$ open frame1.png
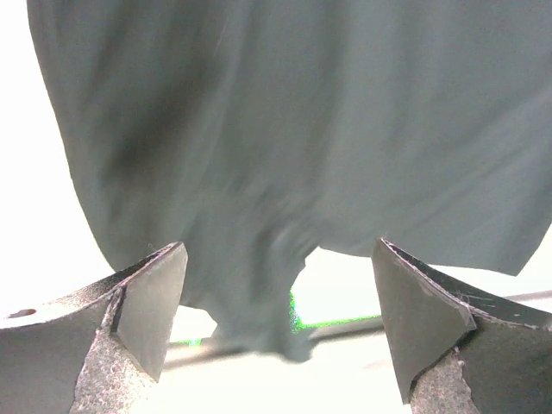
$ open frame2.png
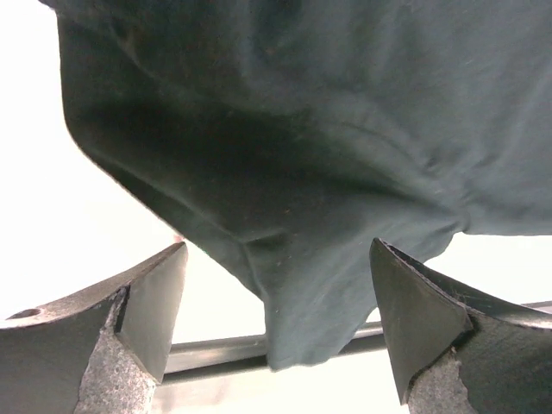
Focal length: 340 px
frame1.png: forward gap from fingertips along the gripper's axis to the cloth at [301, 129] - 5.3 inches
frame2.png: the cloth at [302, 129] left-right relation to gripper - right
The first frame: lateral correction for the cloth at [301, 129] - right
